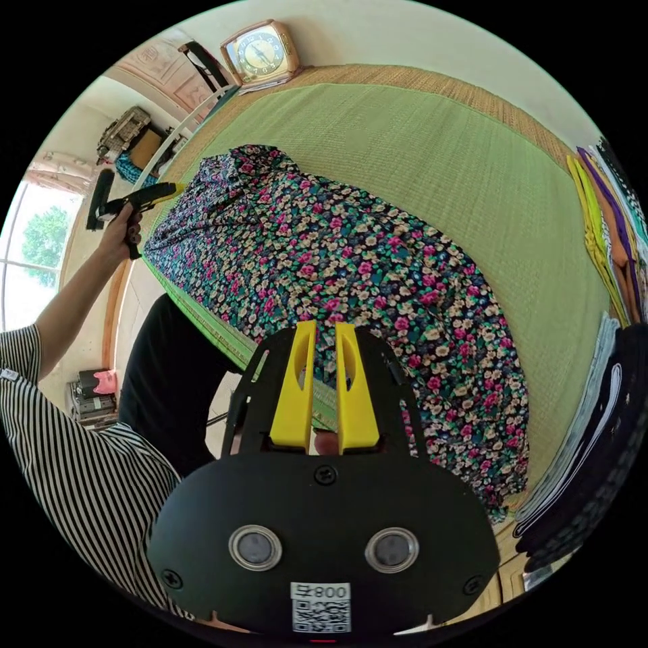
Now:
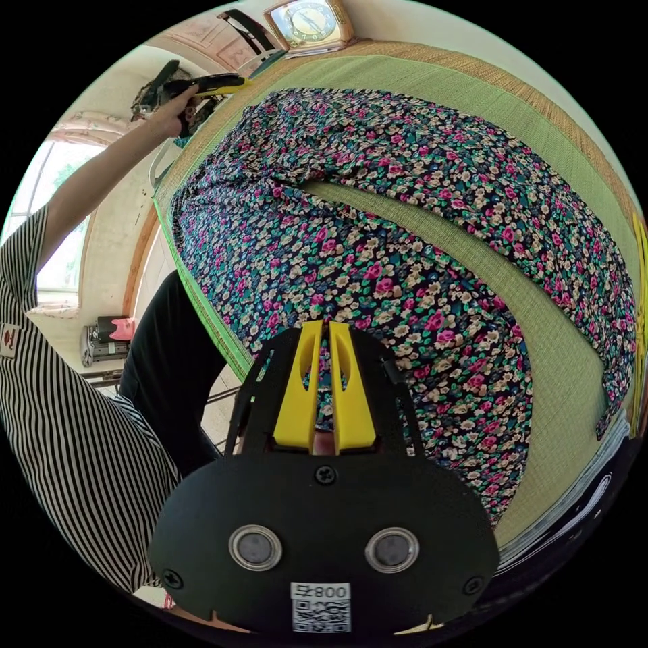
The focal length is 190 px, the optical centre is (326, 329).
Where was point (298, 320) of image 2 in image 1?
[290, 297]
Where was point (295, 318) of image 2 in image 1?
[287, 296]
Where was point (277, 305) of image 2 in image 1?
[270, 291]
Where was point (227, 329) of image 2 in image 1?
[225, 326]
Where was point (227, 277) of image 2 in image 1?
[220, 283]
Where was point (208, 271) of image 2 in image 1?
[200, 283]
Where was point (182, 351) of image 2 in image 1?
[180, 367]
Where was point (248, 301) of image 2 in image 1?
[243, 296]
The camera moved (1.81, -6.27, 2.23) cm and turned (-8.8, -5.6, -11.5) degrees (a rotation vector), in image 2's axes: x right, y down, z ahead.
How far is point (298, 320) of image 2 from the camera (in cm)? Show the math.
Same point in image 1: (290, 297)
Lens distortion: small
Without the rotation = (290, 297) rotated by (8.8, 5.6, 11.5) degrees = (318, 262)
Parallax in y = 262 − 320 = -58 px
Pixels from centre = 262 − 329 = -67 px
Depth = (focal length × move down − pixels from centre × move ahead) ÷ parallax = (190 × (-6.27) − (-67) × 2.23) ÷ (-58) = (-1191.3 − (-149.41)) ÷ (-58) = -1041.89 ÷ (-58) = 18.0 cm
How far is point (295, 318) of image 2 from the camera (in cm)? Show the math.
Same point in image 1: (287, 296)
Lens distortion: small
Without the rotation = (287, 296) rotated by (8.8, 5.6, 11.5) degrees = (315, 260)
Parallax in y = 260 − 318 = -58 px
Pixels from centre = 260 − 329 = -69 px
Depth = (focal length × move down − pixels from centre × move ahead) ÷ parallax = (190 × (-6.27) − (-69) × 2.23) ÷ (-58) = (-1191.3 − (-153.87)) ÷ (-58) = -1037.43 ÷ (-58) = 17.9 cm
